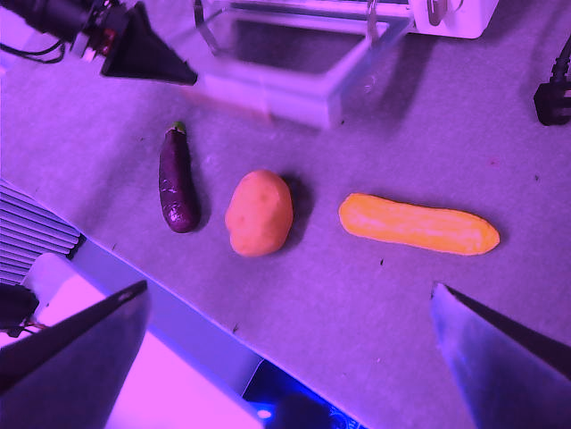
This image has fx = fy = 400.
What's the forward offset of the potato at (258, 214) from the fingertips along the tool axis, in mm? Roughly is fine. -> Still 237 mm.
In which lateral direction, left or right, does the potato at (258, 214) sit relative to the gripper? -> Left!
